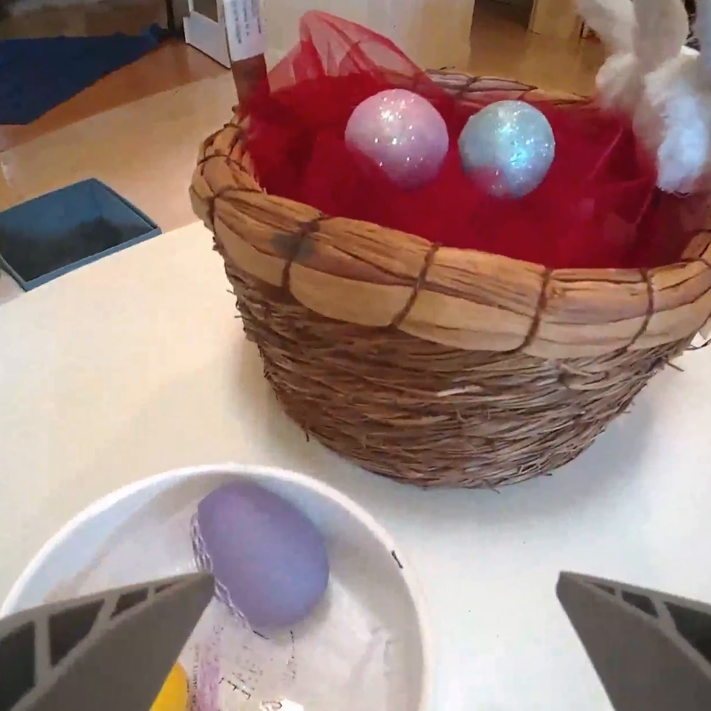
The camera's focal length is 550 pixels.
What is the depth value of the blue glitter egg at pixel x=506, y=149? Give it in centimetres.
Approx. 21.5 centimetres
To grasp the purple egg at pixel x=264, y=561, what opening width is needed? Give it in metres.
Approx. 0.038 metres
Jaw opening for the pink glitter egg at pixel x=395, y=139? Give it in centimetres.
Approx. 3.9 centimetres
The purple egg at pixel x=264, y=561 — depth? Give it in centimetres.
Approx. 18.1 centimetres
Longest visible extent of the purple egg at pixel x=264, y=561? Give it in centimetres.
Approx. 5.5 centimetres
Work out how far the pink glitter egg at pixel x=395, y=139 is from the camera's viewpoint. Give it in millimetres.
Approx. 201 millimetres
